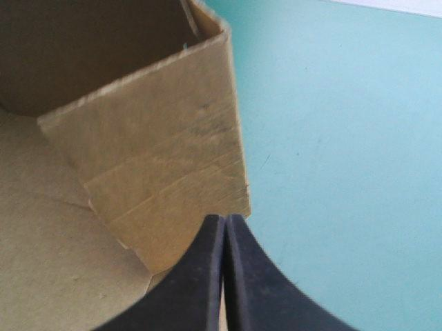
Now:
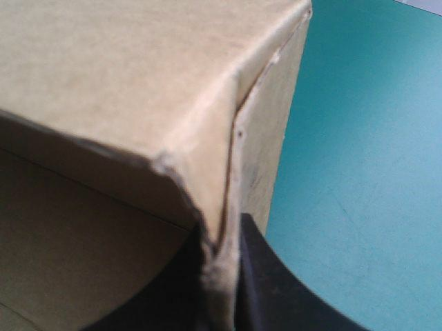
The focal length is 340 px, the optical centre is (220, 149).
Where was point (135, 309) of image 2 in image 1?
on the gripper
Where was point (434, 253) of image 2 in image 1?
[241, 120]
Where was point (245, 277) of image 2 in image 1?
on the gripper
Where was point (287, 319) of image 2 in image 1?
on the gripper
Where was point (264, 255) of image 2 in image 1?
on the gripper
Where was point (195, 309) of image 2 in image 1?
on the gripper
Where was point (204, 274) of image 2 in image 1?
on the gripper
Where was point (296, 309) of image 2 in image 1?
on the gripper
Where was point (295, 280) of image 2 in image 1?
on the gripper
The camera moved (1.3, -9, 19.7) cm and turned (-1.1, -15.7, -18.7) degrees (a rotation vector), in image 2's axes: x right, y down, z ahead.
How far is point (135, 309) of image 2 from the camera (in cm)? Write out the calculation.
Match in image 1: it moves with the camera, so can't triangulate
Estimated depth ≈ 6.5 cm
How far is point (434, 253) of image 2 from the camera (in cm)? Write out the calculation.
Match in image 1: (241, 120)
Lens distortion: small
With the camera's turn undone = (241, 120) rotated by (1.1, 15.7, 18.7) degrees = (347, 136)
Parallax in y = 136 − 253 = -117 px
Pixels from centre = 136 − 149 = -13 px
Depth = (focal length × move down − pixels from centre × move ahead) ÷ parallax = (340 × (-9) − (-13) × 19.7) ÷ (-117) = (-3060 − (-256.1)) ÷ (-117) = -2803.9 ÷ (-117) = 24.0 cm
